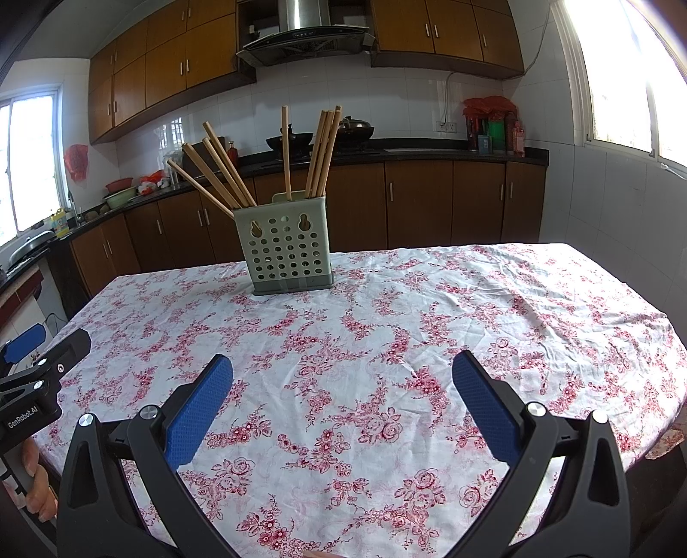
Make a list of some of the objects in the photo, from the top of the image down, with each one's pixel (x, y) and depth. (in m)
wooden chopstick: [333, 130], 0.269 m
wooden chopstick: [187, 148], 0.258 m
brown wooden cabinet: [524, 185], 1.393 m
brown wooden cabinet: [478, 189], 1.434 m
brown wooden cabinet: [355, 194], 1.479 m
brown wooden cabinet: [419, 198], 1.483 m
brown wooden cabinet: [183, 221], 1.529 m
brown wooden cabinet: [148, 238], 1.581 m
white floral tablecloth: [343, 426], 0.204 m

